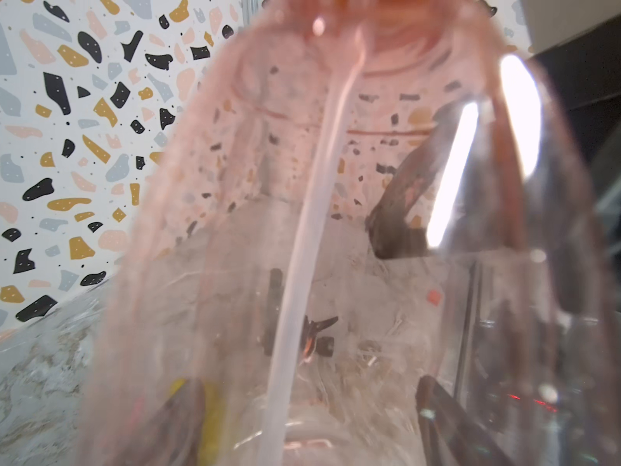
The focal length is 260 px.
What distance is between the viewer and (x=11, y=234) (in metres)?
0.444

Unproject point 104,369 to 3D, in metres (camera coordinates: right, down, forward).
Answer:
(-0.328, 0.204, 0.411)

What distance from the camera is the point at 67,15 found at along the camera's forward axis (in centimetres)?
44.4

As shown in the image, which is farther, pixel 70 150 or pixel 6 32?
pixel 70 150

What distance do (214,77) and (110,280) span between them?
1.509ft

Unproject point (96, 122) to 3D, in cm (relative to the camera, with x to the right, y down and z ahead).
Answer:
(-41.1, -19.8, 51.1)

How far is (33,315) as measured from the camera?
19.49 inches

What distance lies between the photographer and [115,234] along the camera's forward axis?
58.9cm

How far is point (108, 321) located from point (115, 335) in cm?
3.4

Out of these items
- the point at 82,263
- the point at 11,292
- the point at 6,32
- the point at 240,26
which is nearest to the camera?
the point at 6,32

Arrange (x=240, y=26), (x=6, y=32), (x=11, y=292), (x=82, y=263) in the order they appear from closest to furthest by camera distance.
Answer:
(x=6, y=32)
(x=11, y=292)
(x=82, y=263)
(x=240, y=26)

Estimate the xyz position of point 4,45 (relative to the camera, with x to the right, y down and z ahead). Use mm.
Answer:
(-442, -255, 392)

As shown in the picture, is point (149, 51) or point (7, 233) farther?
point (149, 51)

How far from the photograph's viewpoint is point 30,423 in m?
0.359

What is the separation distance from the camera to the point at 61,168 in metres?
0.479

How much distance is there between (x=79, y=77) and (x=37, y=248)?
29.6 cm

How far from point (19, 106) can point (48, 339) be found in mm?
364

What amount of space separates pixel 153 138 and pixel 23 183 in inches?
9.60

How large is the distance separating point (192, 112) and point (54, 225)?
0.322 m

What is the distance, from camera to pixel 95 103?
50.4 cm

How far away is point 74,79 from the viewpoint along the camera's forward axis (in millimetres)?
470

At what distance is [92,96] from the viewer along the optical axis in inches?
19.59

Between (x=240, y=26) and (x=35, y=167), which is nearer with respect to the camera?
(x=35, y=167)
